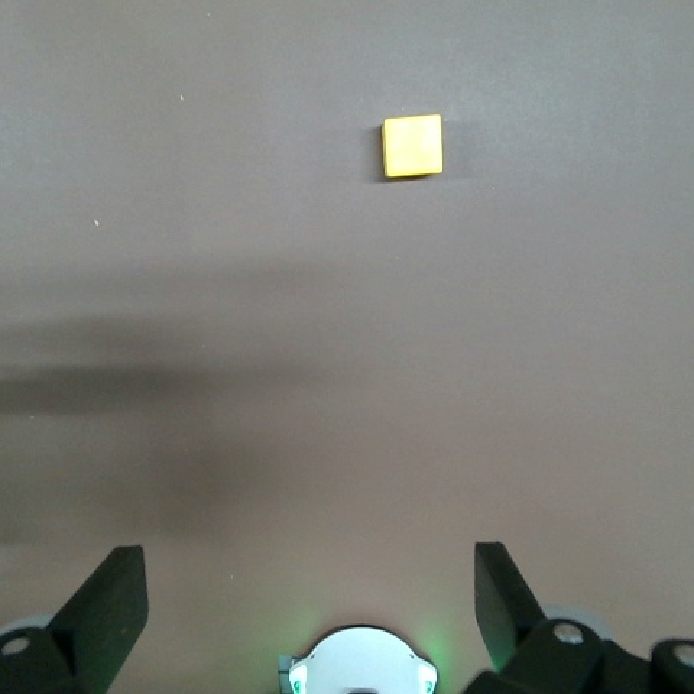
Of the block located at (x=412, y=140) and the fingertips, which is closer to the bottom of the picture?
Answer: the fingertips
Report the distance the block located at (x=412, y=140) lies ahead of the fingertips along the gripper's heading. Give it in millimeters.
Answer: 364 millimeters
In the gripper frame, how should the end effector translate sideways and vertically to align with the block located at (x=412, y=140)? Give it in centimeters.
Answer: right: 7.3 centimeters; up: 20.6 centimeters
